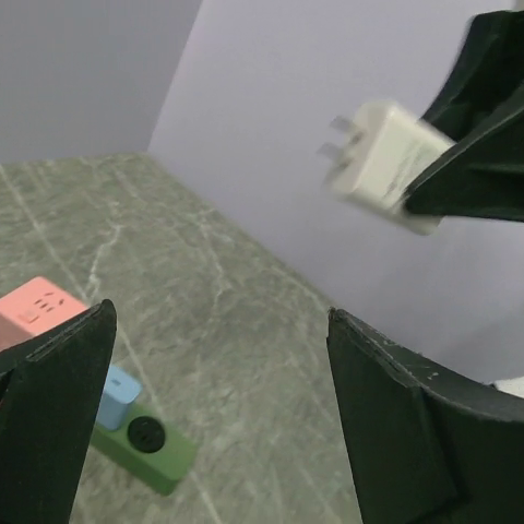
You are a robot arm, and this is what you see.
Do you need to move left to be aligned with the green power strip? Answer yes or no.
Yes
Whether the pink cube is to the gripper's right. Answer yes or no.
No
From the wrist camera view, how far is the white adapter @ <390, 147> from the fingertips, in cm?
11 centimeters
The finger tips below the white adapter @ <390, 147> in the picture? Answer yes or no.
Yes
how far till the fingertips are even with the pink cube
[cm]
12 centimeters
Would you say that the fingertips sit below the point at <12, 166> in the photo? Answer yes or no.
Yes
